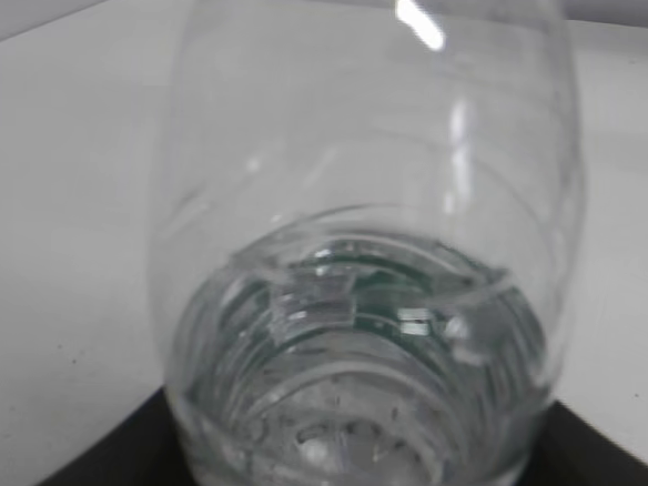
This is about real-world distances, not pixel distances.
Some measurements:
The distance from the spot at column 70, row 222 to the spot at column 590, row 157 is 10.0 in.
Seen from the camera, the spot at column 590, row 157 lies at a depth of 11.3 in.
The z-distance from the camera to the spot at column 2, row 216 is 9.1 in.
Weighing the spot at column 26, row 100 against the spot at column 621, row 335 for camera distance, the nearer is the spot at column 621, row 335.
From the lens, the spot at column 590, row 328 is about 7.5 in away.
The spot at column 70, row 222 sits 9.1 in from the camera.
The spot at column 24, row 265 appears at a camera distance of 8.1 in.
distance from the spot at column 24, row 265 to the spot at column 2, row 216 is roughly 1.5 in
